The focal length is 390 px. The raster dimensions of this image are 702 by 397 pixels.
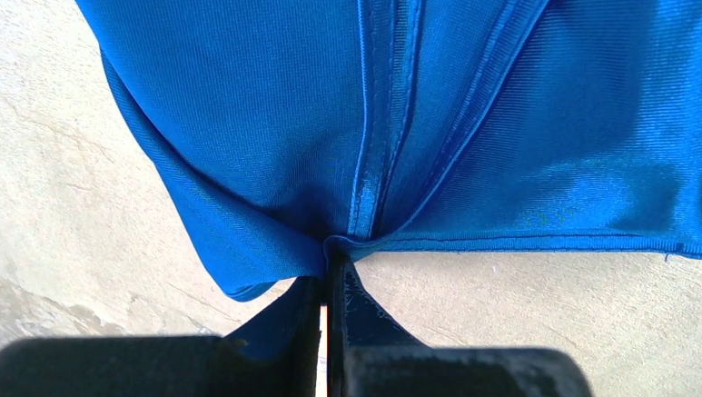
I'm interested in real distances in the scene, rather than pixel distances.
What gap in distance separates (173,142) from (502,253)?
0.114 meters

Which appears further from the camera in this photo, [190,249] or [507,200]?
[190,249]

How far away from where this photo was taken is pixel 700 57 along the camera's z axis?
0.088 m

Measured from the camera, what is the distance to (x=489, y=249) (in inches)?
5.22

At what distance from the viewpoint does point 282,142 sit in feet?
0.372

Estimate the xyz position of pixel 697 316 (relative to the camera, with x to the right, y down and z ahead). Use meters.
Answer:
(0.123, 0.042, 0.136)

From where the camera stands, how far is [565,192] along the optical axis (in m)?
0.113

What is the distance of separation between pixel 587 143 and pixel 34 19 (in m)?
0.167

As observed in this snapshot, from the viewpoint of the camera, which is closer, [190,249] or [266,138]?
[266,138]

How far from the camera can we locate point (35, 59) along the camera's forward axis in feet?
0.422

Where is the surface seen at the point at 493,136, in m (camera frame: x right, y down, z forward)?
(0.039, -0.017, 0.107)

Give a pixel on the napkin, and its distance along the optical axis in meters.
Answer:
(262, 123), 0.111 meters

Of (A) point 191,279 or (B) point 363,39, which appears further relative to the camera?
(A) point 191,279

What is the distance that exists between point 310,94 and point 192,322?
16.1 cm

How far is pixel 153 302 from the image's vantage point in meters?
0.208

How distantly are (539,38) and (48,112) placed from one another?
0.164 metres

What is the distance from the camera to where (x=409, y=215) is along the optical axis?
0.407ft

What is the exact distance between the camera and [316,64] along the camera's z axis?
10.4 cm
